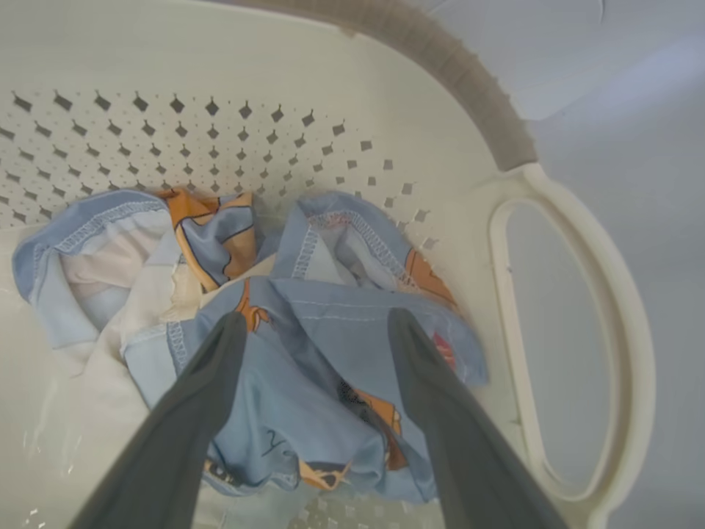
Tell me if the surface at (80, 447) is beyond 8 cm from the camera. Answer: yes
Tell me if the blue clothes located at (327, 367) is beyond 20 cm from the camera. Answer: no
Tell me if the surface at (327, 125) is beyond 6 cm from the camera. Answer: yes
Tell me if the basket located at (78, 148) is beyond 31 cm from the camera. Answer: no
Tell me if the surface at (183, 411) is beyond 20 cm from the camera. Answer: no
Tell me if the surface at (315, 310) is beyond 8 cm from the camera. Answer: yes
